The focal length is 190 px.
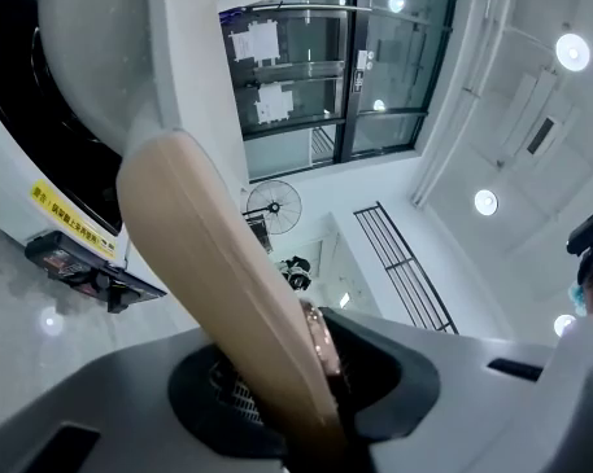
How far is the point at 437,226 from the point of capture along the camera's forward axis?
13.701ft

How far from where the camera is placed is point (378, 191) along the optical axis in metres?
4.234

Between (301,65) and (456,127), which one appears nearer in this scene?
(301,65)

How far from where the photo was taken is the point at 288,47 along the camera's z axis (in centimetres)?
177.2

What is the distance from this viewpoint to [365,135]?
3.317 meters

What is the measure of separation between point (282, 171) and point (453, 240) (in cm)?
413.6

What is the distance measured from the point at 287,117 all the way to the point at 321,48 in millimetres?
1080

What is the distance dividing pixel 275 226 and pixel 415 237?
3.299 meters

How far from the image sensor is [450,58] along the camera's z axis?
1.981 metres

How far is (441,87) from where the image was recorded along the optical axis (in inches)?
96.99

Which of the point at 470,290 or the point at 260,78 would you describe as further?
the point at 470,290

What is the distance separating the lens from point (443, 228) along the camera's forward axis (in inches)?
159.31

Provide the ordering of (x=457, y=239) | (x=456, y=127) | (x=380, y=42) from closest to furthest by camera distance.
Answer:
1. (x=380, y=42)
2. (x=456, y=127)
3. (x=457, y=239)

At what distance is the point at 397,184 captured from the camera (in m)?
4.247

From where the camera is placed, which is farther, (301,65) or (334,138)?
(334,138)

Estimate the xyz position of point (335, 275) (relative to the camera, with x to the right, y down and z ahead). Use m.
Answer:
(1.141, 1.161, 5.700)

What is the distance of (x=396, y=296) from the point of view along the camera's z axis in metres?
3.469

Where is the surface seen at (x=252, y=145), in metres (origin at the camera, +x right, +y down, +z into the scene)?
(-0.711, -1.436, 2.873)

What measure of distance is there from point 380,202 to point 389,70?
3017 millimetres

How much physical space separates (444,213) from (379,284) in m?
2.418

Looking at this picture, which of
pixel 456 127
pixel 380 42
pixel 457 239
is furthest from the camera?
pixel 457 239

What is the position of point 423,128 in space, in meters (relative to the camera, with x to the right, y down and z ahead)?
(2.696, -2.229, 3.310)

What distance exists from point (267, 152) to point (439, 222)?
4.249 metres
